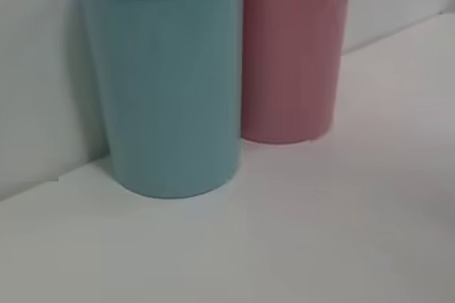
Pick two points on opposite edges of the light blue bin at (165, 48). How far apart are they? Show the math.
Actual size ≈ 14.5 cm
Edges: (97, 75), (239, 75)
Size in the image = 239 - 97 = 142 px
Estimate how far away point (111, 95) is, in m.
0.514
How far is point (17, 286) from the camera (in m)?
0.469
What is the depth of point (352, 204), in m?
0.541
